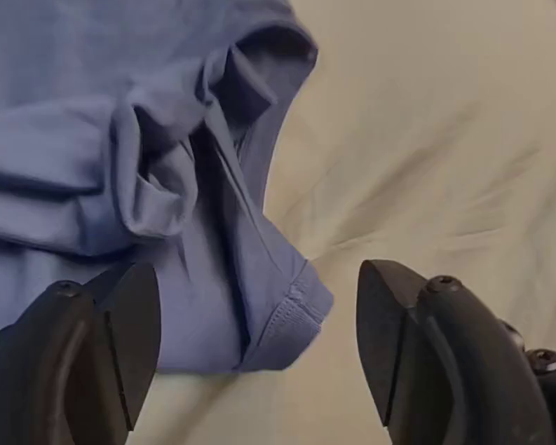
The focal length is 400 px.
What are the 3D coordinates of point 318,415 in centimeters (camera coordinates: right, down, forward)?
(1.7, 8.3, 16.0)

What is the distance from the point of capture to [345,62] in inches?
8.24

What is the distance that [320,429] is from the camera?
159 mm

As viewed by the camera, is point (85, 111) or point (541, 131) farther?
point (541, 131)

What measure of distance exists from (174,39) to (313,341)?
0.561ft

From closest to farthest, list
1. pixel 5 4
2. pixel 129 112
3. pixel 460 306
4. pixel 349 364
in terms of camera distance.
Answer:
1. pixel 460 306
2. pixel 129 112
3. pixel 349 364
4. pixel 5 4

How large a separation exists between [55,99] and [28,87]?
0.020 metres

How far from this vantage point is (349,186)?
7.45 inches

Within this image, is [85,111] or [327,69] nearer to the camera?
[85,111]

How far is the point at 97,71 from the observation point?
0.189 meters

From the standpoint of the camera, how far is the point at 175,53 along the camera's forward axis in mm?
195

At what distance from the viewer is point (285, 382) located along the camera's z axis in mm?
163

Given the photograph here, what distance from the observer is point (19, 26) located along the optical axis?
18.9 cm

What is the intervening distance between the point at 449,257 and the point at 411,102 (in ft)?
0.284

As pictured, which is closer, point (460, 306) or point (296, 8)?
point (460, 306)

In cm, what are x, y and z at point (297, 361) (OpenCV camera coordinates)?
(0.9, 5.9, 16.6)

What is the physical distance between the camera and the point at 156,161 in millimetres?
152

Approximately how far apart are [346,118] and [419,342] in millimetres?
140

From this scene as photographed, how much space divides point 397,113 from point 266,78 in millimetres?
73

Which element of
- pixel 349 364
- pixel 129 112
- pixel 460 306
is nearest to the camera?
pixel 460 306

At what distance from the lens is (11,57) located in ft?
0.603

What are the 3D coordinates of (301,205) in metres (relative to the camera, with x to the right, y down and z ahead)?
(0.011, -0.007, 0.184)

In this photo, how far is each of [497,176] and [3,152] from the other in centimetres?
24.4
